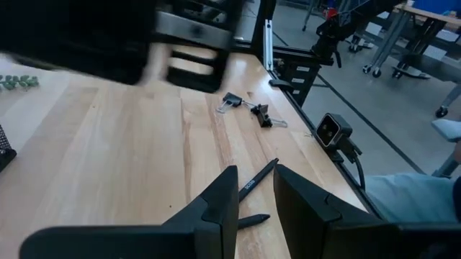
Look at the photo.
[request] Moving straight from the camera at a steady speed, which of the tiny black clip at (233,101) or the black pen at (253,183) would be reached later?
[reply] the tiny black clip
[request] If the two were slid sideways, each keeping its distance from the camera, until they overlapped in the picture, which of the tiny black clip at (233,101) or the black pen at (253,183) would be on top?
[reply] the black pen
